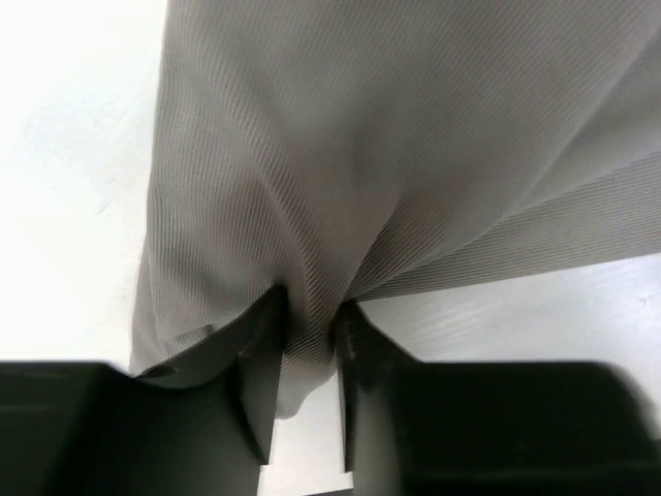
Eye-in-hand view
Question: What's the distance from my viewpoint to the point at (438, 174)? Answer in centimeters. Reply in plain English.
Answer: The depth is 11cm.

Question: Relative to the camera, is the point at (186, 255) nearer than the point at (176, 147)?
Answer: No

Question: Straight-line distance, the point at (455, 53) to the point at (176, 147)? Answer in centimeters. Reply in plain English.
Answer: Best guess: 7cm.

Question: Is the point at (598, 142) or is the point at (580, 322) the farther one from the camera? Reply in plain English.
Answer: The point at (580, 322) lies farther out.

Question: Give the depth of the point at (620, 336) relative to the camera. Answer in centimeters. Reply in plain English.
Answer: Estimated at 14cm.

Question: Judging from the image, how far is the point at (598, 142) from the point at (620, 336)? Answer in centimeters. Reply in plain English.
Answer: Approximately 8cm.

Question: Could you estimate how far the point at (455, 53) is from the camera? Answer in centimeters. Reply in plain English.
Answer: 9cm or so.

